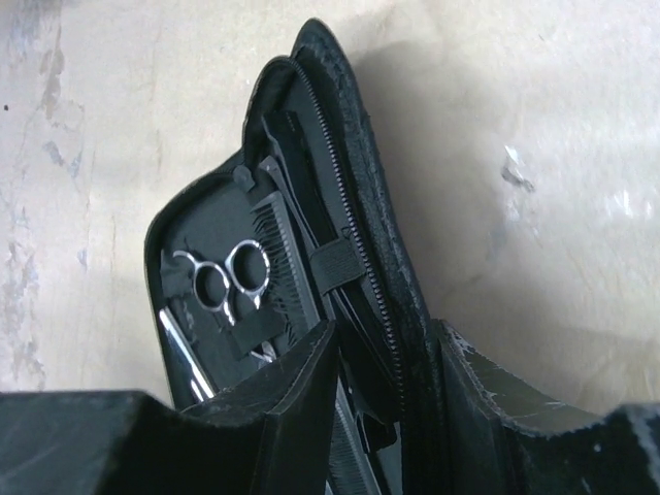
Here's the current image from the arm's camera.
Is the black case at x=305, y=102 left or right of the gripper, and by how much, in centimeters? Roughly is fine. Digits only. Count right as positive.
-3
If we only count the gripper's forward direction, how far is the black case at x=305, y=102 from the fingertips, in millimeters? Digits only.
78
